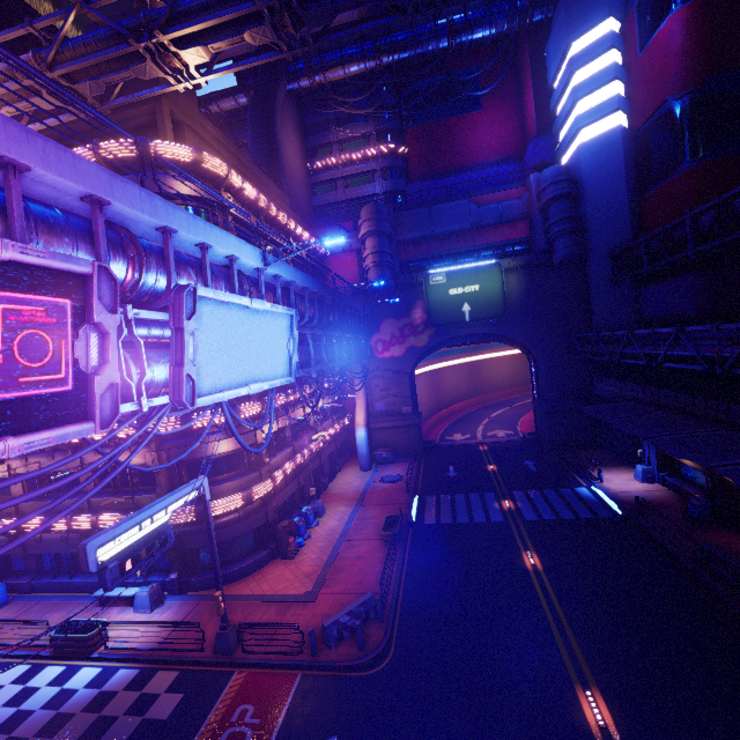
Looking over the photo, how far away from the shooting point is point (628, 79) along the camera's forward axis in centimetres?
3020

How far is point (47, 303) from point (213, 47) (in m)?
14.3

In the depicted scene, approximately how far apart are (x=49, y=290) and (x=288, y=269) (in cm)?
1126

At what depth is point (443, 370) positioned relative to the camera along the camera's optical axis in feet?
194

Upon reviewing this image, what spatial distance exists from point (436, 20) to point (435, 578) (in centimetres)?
5372

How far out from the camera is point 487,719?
1130 cm

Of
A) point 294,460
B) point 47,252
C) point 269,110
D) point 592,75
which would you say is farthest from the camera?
point 269,110

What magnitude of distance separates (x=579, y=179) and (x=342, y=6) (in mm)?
29056

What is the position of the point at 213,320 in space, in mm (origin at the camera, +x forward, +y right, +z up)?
(10195, -4317, 1354)

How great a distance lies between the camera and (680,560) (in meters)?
17.1

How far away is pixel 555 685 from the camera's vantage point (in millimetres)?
12117

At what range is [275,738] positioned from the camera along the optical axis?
455 inches

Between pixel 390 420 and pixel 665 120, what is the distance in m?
32.4

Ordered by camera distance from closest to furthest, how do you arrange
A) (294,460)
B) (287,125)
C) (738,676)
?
1. (738,676)
2. (294,460)
3. (287,125)

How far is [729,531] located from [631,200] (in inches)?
1011

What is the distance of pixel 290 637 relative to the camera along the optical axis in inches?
608

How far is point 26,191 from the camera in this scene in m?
6.93

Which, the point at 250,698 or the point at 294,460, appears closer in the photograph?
the point at 250,698

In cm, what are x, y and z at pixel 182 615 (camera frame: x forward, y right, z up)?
(1777, -902, -1180)

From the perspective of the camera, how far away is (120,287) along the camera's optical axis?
27.2 feet

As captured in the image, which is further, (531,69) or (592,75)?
(531,69)

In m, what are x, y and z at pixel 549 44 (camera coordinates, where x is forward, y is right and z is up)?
(37.00, 17.98, 32.55)

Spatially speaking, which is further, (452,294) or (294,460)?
(452,294)
